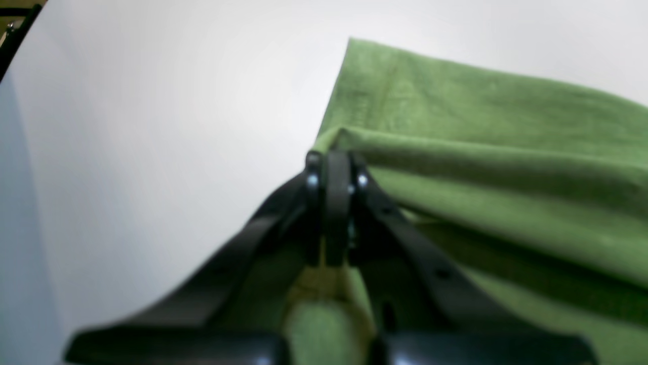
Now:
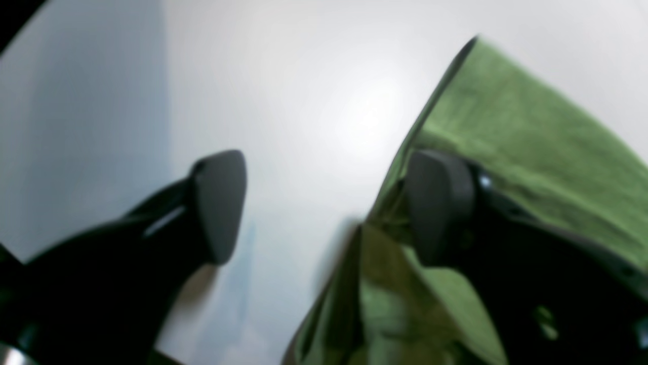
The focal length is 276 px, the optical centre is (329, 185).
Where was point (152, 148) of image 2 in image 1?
[31, 283]
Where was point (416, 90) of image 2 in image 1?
[284, 126]
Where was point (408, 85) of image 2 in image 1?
[274, 124]
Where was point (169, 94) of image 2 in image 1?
[40, 221]
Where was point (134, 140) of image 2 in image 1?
[15, 279]
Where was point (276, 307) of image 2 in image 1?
out of view
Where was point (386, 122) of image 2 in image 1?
[256, 174]
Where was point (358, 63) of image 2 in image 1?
[217, 120]
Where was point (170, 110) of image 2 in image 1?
[43, 238]
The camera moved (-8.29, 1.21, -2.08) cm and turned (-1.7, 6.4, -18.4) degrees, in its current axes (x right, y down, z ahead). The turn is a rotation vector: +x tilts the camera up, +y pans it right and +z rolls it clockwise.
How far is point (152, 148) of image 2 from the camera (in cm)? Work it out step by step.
Match in image 1: (31, 283)
Lens distortion: too large to triangulate
Estimated depth ≈ 14.0 cm
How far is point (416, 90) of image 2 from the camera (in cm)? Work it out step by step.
Match in image 1: (284, 126)
Lens distortion: small
Without the rotation = (284, 126) rotated by (1.7, -6.4, 18.4) degrees = (275, 100)
Shift in x = 275 - 416 = -141 px
Pixels from centre = 275 - 329 = -54 px
Depth = (focal length × move right - pixels from centre × move ahead) / shift = (276 × (-8.29) - (-54) × (-2.08)) / (-141) = (-2288.04 - 112.32) / (-141) = -2400.36 / (-141) = 17.0 cm
